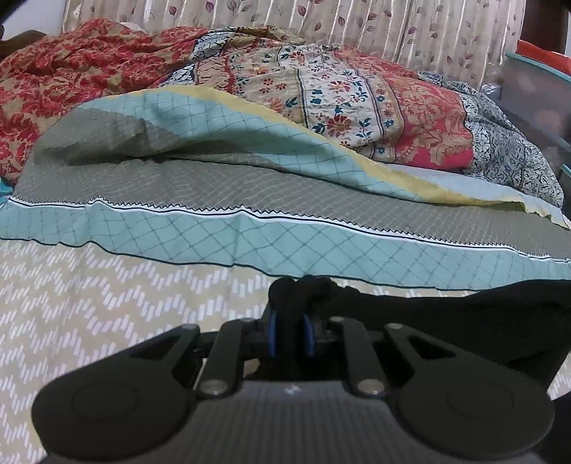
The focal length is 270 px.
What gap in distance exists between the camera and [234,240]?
0.900 ft

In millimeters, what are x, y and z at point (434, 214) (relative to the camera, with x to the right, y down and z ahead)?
(223, -49, 375)

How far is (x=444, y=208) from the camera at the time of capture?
0.39 metres

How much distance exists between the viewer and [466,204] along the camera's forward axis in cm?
40.3

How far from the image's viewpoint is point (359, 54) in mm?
591

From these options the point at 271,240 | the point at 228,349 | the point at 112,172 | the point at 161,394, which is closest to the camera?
the point at 161,394

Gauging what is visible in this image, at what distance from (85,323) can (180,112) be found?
1.092 ft

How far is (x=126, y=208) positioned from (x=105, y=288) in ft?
0.44

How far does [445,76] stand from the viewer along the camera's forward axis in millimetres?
940

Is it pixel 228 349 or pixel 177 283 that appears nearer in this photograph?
pixel 228 349

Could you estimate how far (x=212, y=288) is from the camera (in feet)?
0.74

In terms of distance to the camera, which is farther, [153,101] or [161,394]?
[153,101]

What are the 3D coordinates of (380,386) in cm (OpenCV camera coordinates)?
(2.2, 3.5, 5.8)

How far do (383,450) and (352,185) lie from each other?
37.1cm

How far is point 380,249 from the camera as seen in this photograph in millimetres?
299

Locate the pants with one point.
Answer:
[311,287]

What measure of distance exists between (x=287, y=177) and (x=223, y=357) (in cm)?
32.4

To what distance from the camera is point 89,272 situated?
0.680 feet
